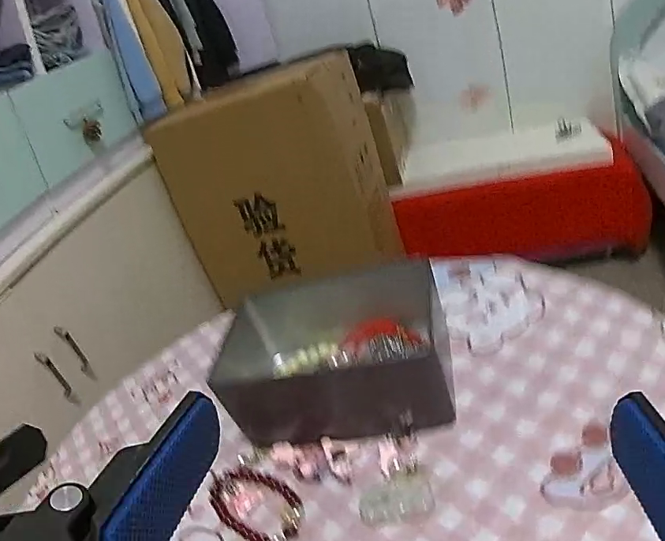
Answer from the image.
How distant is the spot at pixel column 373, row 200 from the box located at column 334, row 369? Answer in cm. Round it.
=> 94 cm.
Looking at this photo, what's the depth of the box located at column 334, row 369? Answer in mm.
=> 268 mm.
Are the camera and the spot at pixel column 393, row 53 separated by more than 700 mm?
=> Yes.
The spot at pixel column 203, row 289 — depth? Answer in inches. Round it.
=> 49 in.
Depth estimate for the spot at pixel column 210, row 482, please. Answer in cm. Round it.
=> 31 cm.
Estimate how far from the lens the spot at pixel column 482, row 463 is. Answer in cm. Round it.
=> 25 cm.
